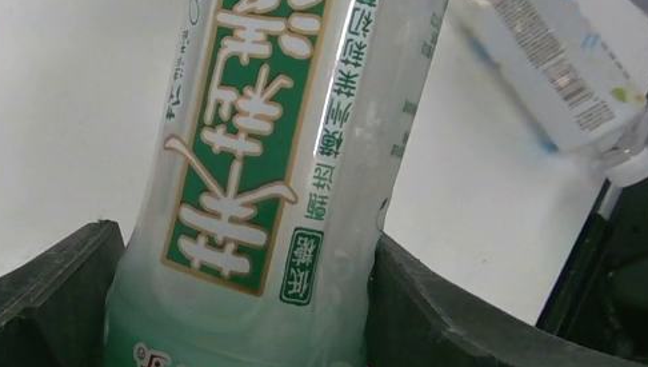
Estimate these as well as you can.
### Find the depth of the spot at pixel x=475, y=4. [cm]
about 40.6 centimeters

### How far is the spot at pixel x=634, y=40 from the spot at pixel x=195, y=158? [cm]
about 50.7 centimeters

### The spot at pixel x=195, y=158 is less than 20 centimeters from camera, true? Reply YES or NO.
YES

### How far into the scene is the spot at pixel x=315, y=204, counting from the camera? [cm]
about 10.4 centimeters

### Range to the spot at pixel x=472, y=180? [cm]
about 40.1 centimeters

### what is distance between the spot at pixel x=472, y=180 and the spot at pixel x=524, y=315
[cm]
about 9.2 centimeters

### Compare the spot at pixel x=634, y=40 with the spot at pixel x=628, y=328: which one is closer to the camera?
the spot at pixel x=628, y=328

